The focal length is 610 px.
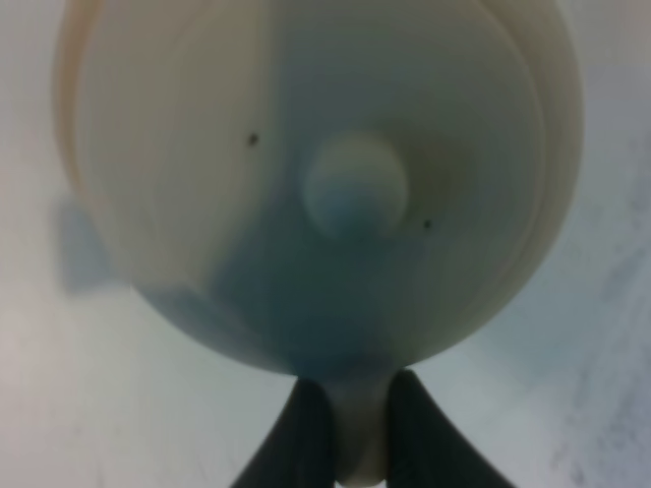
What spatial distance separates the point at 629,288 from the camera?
0.600 feet

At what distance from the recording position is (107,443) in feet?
0.53

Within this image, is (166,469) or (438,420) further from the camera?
(166,469)

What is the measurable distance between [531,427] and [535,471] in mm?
14

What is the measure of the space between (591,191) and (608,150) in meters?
0.01

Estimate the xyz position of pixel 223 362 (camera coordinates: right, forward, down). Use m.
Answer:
(-0.027, 0.162, 0.030)

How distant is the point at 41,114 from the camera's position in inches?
5.65

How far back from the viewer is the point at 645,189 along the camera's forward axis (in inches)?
7.01

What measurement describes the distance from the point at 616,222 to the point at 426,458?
12.2cm

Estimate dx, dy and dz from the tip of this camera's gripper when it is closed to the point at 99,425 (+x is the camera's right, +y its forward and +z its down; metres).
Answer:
(-0.062, 0.040, 0.015)

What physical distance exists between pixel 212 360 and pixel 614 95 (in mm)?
131

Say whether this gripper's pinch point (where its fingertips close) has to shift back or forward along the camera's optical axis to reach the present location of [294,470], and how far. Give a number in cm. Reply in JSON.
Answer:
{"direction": "back", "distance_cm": 3.6}

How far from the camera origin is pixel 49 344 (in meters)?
0.15

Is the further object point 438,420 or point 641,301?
point 641,301

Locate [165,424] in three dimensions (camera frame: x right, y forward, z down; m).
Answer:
(-0.042, 0.163, 0.047)

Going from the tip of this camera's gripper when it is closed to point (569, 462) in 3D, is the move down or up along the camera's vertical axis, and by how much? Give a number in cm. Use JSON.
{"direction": "down", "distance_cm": 3.5}

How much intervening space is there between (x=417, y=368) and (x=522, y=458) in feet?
0.15

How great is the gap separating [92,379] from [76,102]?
6.9 cm

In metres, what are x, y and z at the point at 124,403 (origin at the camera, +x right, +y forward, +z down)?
(-0.051, 0.160, 0.040)

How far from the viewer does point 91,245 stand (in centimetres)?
15.1

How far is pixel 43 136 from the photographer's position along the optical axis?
0.14 metres

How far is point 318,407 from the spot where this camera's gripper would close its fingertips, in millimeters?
20

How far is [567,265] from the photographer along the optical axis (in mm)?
178

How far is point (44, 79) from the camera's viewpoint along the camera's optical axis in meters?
0.14

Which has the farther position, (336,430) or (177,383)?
(177,383)
